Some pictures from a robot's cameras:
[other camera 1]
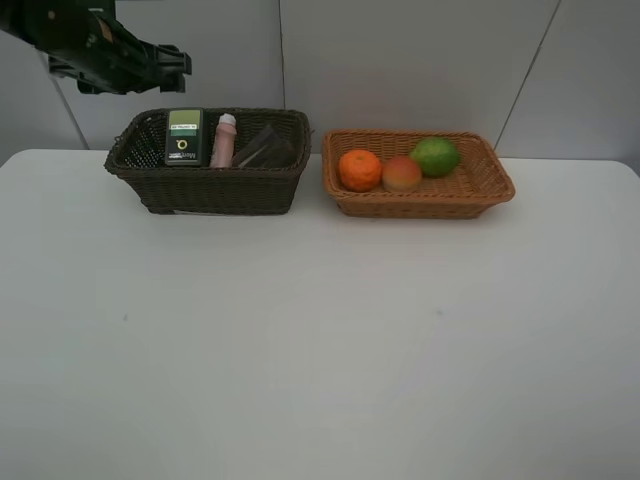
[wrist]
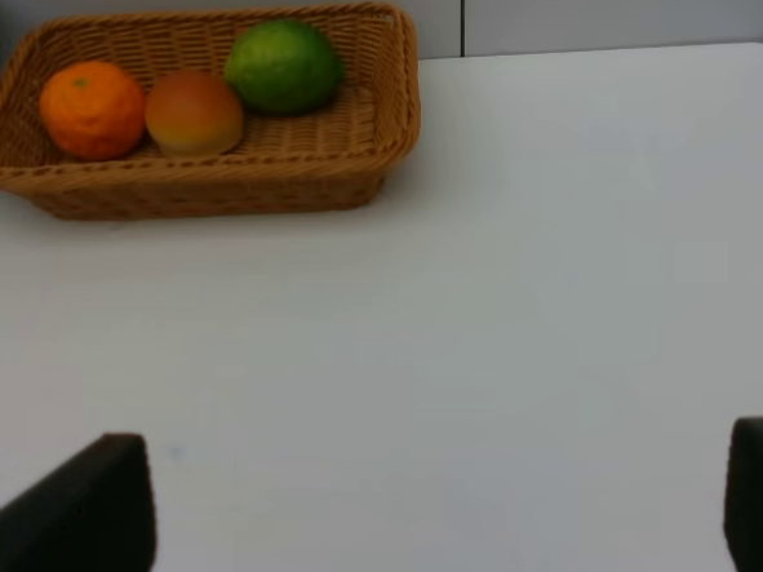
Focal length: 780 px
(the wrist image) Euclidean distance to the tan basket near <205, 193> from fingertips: 42 centimeters.
